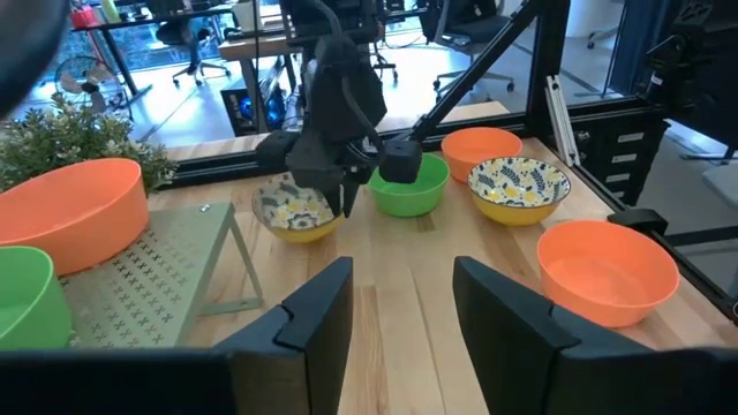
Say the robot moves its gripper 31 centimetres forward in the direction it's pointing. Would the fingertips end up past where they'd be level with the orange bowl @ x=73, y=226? yes
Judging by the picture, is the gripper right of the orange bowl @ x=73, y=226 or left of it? right
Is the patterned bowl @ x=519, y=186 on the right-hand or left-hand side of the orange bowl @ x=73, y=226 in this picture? right
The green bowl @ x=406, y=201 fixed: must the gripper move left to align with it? no
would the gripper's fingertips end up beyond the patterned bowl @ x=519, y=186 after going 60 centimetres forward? yes
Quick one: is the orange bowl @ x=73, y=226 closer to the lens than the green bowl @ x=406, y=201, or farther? closer
